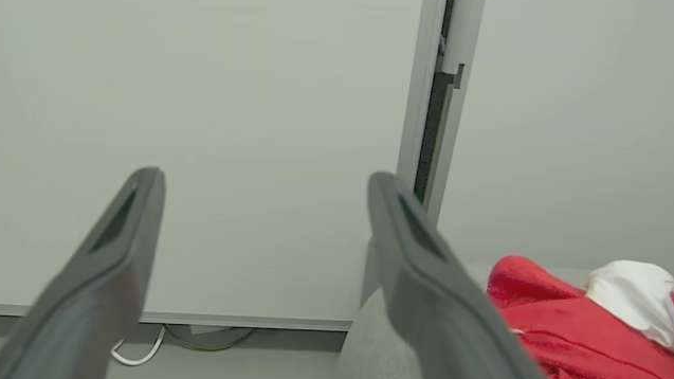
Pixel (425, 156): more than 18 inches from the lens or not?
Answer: Yes.
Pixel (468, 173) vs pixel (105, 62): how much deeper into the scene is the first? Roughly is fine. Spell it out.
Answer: Five inches.
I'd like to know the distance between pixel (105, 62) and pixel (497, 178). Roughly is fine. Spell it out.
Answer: Twenty-three inches.
